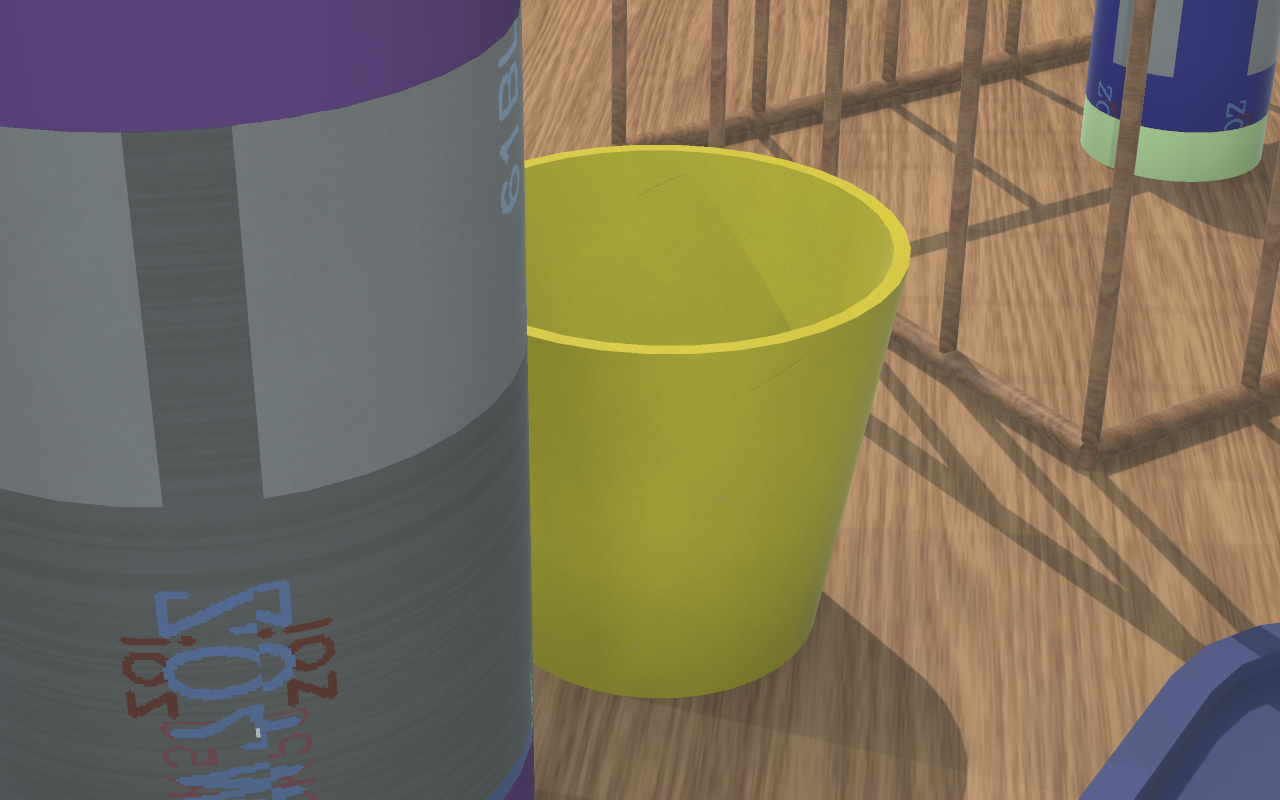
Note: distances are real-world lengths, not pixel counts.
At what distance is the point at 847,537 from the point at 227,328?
226mm

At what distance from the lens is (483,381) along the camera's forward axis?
0.941 ft

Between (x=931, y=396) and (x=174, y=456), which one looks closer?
(x=174, y=456)

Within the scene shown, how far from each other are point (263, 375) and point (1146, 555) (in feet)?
0.811

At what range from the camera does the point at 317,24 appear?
0.804ft

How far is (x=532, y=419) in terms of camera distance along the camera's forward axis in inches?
14.88

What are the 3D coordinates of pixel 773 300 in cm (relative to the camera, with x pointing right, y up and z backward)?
(2.7, 2.0, -43.9)

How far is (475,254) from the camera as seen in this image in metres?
0.277

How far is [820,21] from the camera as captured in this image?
29.23 inches

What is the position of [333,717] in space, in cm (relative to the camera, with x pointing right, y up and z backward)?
(-4.0, -4.2, -28.9)

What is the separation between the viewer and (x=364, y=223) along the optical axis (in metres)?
0.259

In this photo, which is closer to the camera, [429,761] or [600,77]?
[429,761]

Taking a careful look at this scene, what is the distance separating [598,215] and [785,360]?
84mm

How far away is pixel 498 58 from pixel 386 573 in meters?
0.067

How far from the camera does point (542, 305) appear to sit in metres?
0.438

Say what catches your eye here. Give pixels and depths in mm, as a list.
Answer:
- cup [694, 440]: 373 mm

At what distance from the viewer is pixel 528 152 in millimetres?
641

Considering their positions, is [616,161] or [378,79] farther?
[616,161]
